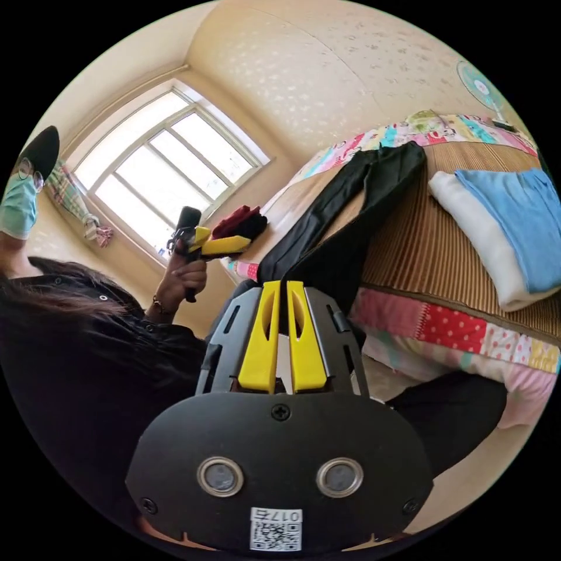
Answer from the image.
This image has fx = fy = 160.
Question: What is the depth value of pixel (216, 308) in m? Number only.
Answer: 1.71

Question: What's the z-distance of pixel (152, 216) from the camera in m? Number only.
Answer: 1.30

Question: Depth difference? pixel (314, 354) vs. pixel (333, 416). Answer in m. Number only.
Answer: 0.03

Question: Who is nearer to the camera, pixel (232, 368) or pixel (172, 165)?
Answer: pixel (232, 368)

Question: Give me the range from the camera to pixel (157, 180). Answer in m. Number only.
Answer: 1.23

